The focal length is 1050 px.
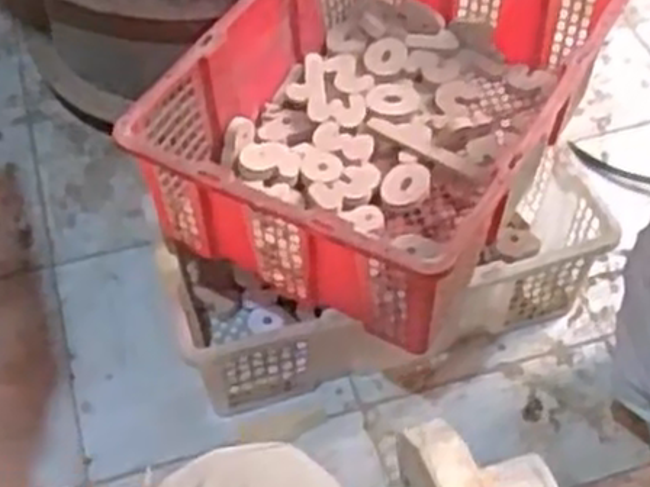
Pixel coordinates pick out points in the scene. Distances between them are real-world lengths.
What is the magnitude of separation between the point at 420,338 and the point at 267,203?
181 mm

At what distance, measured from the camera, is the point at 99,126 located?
143.7 centimetres

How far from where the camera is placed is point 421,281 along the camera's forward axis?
88.7 centimetres

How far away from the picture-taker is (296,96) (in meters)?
1.203

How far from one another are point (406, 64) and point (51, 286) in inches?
19.76

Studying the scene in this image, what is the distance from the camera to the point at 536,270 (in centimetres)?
112.6

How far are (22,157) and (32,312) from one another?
258 mm

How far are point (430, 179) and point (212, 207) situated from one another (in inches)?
9.83

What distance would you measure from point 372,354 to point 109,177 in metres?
0.441

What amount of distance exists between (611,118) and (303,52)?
0.482 meters

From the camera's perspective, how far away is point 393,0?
1269mm

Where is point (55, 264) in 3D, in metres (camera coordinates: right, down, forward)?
(-0.326, 0.024, 1.301)

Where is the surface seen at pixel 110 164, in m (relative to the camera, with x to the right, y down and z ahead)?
(-0.281, -0.105, 1.396)

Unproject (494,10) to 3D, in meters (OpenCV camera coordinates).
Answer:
(0.202, -0.279, 1.232)

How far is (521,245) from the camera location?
1.302m

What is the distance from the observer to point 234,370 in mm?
1135

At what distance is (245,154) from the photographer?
45.04 inches

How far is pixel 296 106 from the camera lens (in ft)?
3.930
